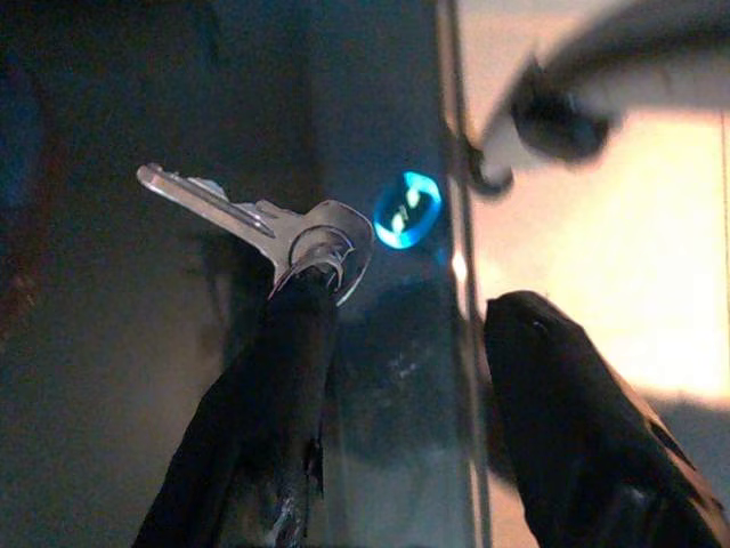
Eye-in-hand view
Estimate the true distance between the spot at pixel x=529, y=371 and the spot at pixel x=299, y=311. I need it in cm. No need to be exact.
4 centimetres.
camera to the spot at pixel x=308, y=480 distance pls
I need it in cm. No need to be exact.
7 centimetres.
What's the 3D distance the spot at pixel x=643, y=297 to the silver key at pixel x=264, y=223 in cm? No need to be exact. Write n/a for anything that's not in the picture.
89 centimetres.
